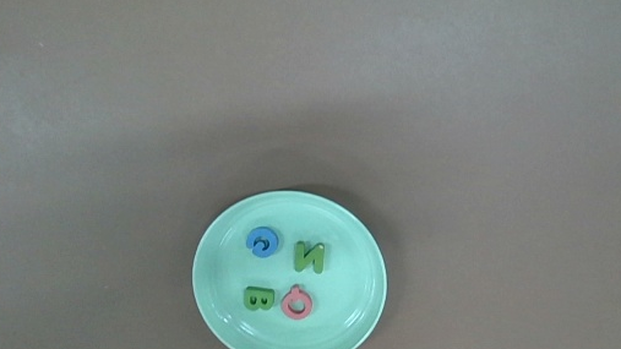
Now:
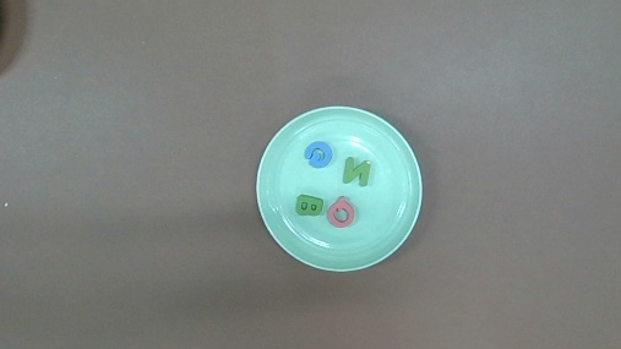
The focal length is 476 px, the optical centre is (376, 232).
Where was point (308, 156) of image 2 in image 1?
[250, 244]
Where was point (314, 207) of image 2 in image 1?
[264, 300]
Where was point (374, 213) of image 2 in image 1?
[335, 299]
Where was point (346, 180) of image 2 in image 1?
[298, 268]
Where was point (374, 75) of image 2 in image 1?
[316, 145]
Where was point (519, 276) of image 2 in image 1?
[506, 348]
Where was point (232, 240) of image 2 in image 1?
[176, 342]
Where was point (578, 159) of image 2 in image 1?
[565, 218]
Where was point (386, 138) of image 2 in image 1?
[339, 218]
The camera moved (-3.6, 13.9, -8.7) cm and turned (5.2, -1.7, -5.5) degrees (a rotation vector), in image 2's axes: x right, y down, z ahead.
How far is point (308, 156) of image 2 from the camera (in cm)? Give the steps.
In image 1: (250, 244)
Lens distortion: small
With the camera's turn undone = (250, 244) rotated by (-5.2, 1.7, 5.5) degrees = (262, 276)
Shift in y = 276 - 156 = 120 px
Pixels from centre = 276 - 232 = 44 px
Depth = (focal length * move down - pixels from centre * move ahead) / shift = (476 * 13.9 - 44 * (-8.7)) / 120 = (6616.4 - (-382.8)) / 120 = 6999.2 / 120 = 58.3 cm
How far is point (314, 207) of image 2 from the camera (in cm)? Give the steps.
In image 1: (264, 300)
Lens distortion: small
With the camera's turn undone = (264, 300) rotated by (-5.2, 1.7, 5.5) degrees = (269, 334)
Shift in y = 334 - 207 = 127 px
Pixels from centre = 334 - 232 = 102 px
Depth = (focal length * move down - pixels from centre * move ahead) / shift = (476 * 13.9 - 102 * (-8.7)) / 127 = (6616.4 - (-887.4)) / 127 = 7503.8 / 127 = 59.1 cm
